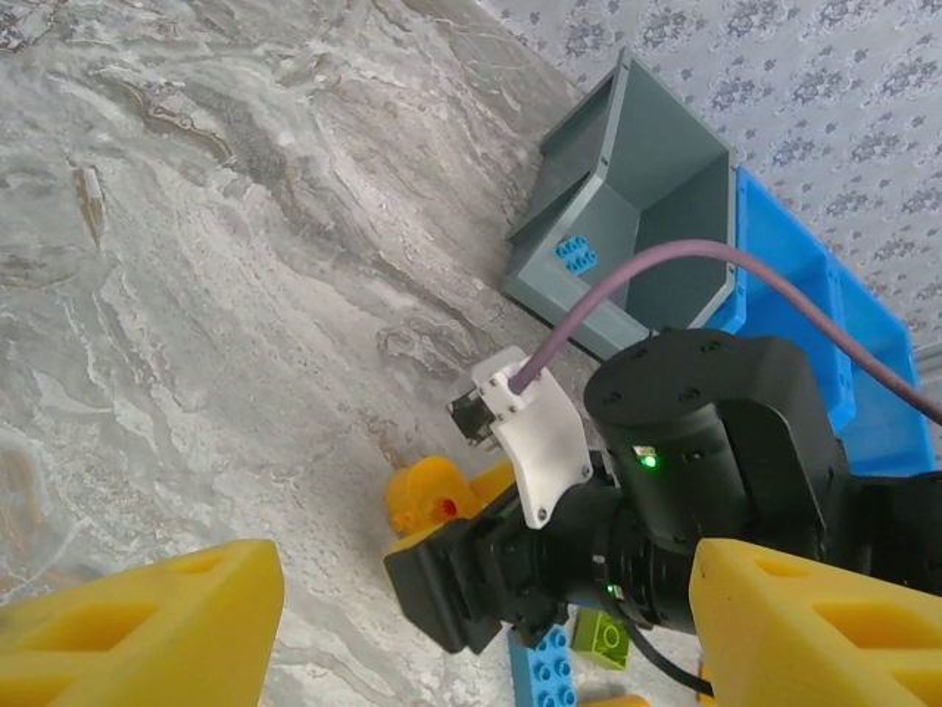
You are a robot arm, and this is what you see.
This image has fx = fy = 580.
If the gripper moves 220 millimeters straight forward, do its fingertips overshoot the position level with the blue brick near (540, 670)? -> Yes.
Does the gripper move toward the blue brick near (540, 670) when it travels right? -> Yes.
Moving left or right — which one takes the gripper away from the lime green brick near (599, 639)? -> Left.
